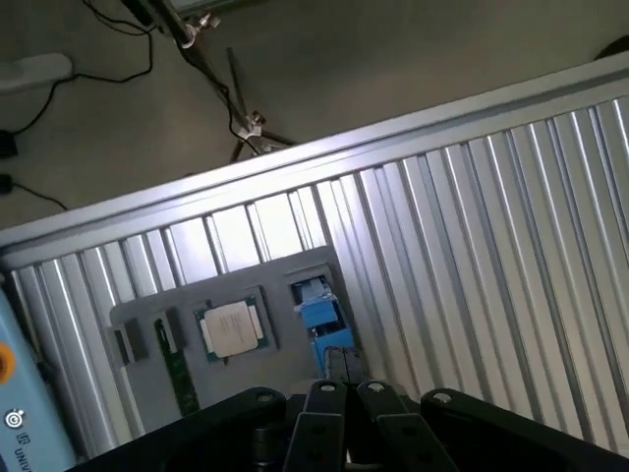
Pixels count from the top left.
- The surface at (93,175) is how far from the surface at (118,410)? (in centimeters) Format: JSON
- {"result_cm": 103.5}
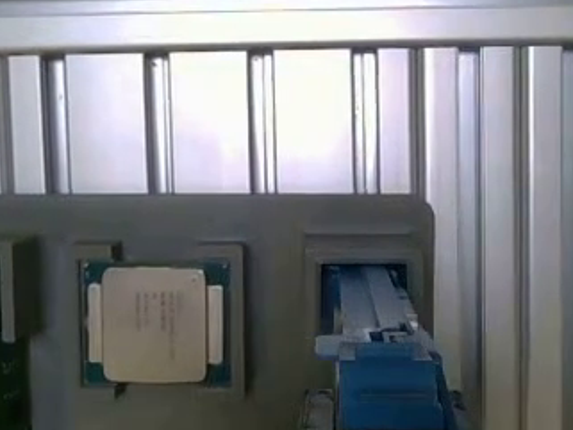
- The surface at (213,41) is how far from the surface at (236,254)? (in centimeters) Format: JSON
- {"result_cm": 8.1}
